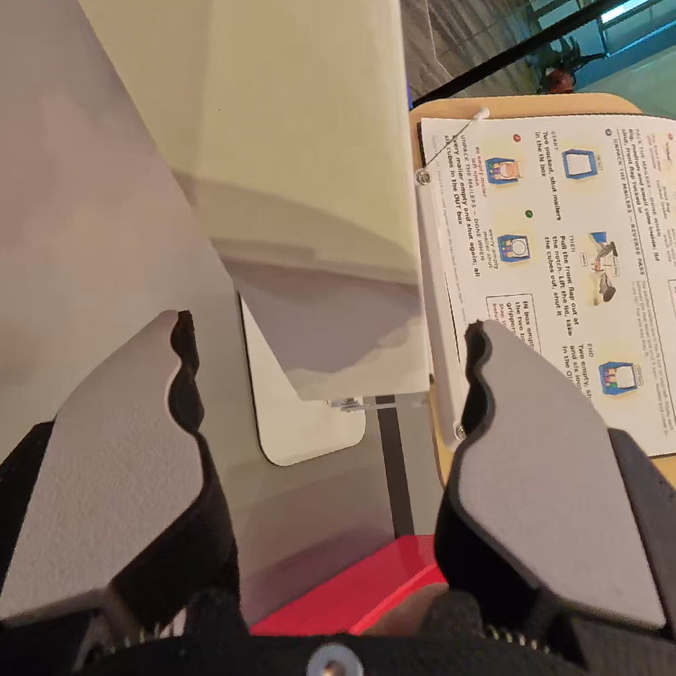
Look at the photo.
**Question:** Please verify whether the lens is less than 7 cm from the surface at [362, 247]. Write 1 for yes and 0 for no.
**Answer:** 0

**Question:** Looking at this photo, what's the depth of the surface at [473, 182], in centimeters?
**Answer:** Approximately 37.7 cm.

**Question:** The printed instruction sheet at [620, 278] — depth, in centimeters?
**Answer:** I'd estimate 38.4 cm.

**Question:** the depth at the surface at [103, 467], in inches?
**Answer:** 3.0 in.

